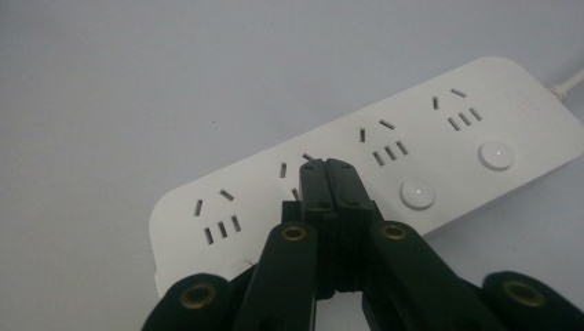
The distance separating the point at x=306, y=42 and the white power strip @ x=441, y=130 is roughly 12 cm.
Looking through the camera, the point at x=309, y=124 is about 19 cm away.
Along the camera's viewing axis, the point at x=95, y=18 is 24 cm out.
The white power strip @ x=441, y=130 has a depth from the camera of 14 cm.
